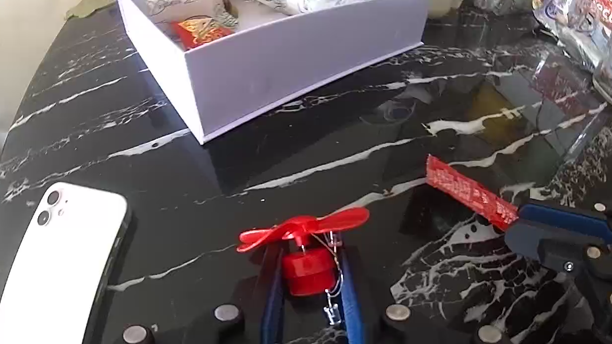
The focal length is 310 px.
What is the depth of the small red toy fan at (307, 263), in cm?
11.6
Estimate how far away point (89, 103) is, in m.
0.19
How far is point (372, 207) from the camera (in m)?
0.15
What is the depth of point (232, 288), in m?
0.12
